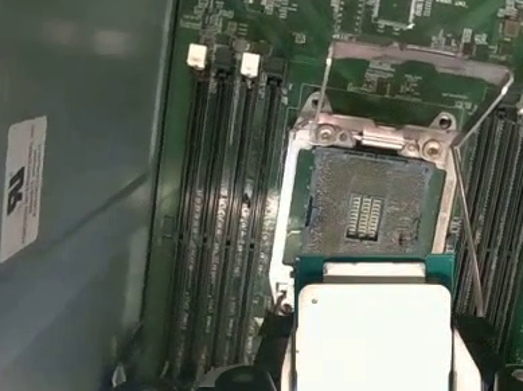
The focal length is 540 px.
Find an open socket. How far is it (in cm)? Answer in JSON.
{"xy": [370, 203], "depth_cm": 23.6}
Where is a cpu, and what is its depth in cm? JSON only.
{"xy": [375, 355], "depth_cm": 14.8}
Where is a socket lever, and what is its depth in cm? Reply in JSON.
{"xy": [468, 230], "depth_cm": 24.1}
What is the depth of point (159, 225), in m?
0.232
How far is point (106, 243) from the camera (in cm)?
18.1
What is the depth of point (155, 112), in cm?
21.8
